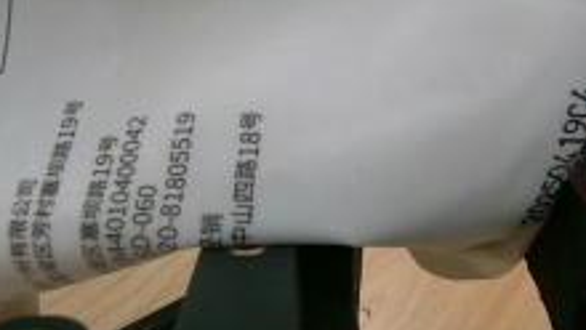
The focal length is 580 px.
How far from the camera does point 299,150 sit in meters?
0.07

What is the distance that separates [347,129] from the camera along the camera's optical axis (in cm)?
6.4

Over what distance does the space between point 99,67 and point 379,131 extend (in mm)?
35

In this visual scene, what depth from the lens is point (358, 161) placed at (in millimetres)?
63

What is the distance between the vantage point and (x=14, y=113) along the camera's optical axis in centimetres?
7.5

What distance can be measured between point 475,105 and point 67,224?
48mm

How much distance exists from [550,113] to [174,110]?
0.143 feet

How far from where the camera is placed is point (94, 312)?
234mm

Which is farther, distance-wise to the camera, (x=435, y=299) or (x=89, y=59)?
(x=435, y=299)

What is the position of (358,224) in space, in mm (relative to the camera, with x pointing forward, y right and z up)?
(66, 8, -7)

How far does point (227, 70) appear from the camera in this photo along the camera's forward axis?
0.07m

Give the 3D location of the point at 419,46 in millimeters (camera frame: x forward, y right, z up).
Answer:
(62, 14, 13)

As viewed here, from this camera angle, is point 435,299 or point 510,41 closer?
point 510,41

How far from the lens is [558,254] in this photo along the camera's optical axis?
73mm

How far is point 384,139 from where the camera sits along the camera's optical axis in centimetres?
6.3

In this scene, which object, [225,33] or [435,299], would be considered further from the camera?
[435,299]

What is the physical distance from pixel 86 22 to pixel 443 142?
0.05m

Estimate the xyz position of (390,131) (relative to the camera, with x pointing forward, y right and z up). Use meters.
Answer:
(0.063, 0.011, 0.004)

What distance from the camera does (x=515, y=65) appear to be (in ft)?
0.20
